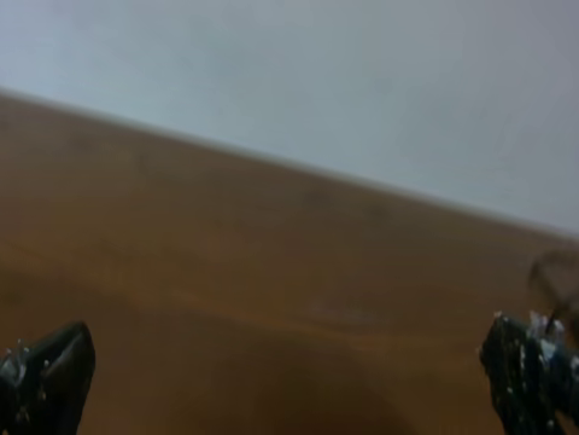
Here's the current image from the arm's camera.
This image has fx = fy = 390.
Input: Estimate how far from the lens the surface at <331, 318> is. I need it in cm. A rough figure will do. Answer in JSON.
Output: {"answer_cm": 35}
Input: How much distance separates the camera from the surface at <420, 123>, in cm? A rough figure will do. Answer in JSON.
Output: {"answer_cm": 57}
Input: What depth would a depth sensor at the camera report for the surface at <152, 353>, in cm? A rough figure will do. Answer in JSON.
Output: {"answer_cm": 28}
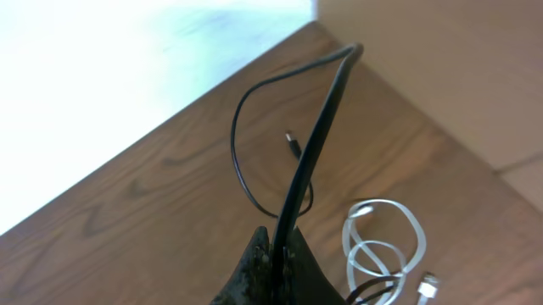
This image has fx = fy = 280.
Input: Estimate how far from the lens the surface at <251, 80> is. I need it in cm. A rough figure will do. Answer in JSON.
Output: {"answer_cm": 52}
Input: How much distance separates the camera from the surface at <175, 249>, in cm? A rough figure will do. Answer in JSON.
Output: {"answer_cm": 42}
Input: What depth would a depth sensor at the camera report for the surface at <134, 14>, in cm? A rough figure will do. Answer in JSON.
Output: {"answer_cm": 34}
